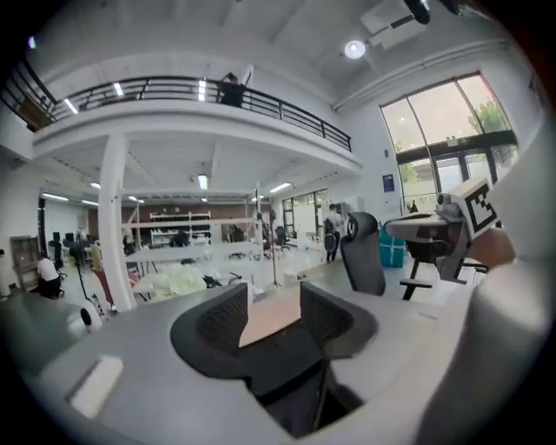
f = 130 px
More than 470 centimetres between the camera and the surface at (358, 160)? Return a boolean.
False
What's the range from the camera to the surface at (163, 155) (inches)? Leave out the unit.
83.4
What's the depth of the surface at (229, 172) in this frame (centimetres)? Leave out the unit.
361.1
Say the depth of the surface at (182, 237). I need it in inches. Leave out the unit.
183.2
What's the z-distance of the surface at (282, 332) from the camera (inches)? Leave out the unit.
12.5
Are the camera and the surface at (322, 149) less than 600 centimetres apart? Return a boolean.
True
